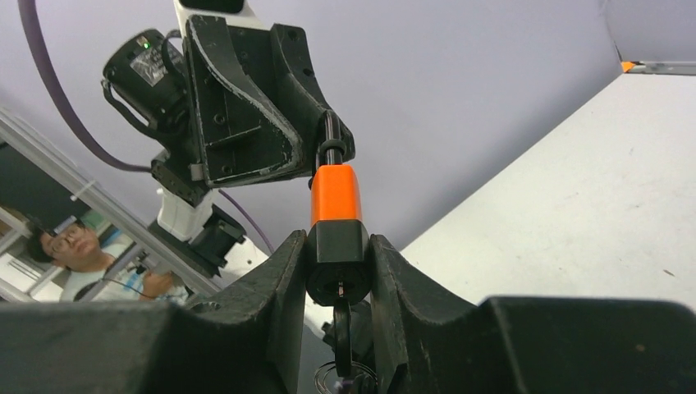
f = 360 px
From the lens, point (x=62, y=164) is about sixty-five centimetres away.
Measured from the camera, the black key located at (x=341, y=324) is eleven centimetres away.
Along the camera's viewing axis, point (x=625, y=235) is fifty centimetres out.
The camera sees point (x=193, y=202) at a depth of thirty-eight centimetres.
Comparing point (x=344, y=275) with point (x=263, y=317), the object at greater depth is point (x=344, y=275).
